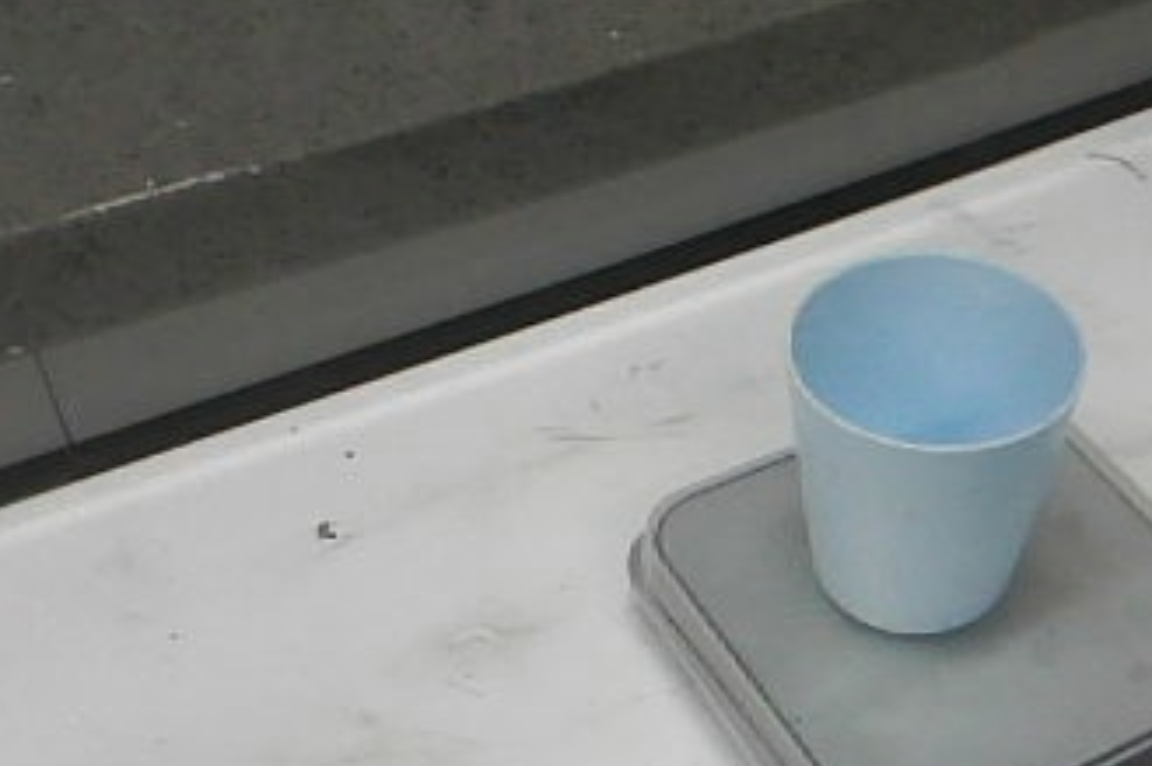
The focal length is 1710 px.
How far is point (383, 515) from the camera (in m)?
0.548
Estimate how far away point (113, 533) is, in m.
0.538
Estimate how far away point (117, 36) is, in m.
0.550
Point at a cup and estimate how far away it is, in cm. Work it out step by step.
Pixel: (933, 365)
Endpoints: (938, 257), (938, 631)
Span in pixels = 631 − 257 = 374 px
True span ≈ 9.9 cm
Distance = focal length × true span ÷ span in pixels = 1710 × 9.9 ÷ 374 = 45.3 cm
